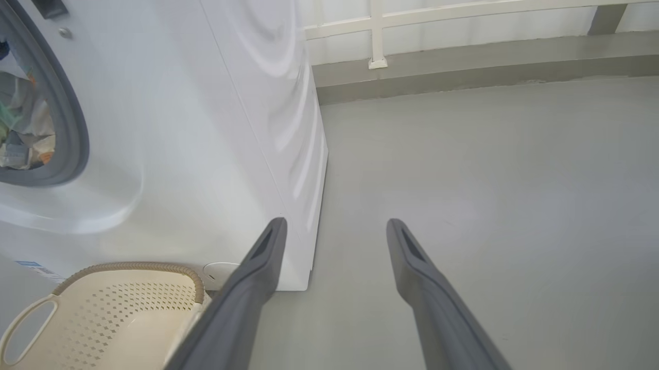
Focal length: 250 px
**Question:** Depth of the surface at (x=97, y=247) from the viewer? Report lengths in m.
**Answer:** ~0.371 m

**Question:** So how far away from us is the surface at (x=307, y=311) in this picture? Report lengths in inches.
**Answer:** ~16.7 in

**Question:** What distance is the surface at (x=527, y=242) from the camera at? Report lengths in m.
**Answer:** ~0.444 m

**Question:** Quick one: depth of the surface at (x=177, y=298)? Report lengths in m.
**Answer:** ~0.423 m

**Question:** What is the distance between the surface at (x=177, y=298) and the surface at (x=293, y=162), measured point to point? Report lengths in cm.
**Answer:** ~30.9 cm

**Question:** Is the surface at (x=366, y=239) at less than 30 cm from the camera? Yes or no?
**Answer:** no

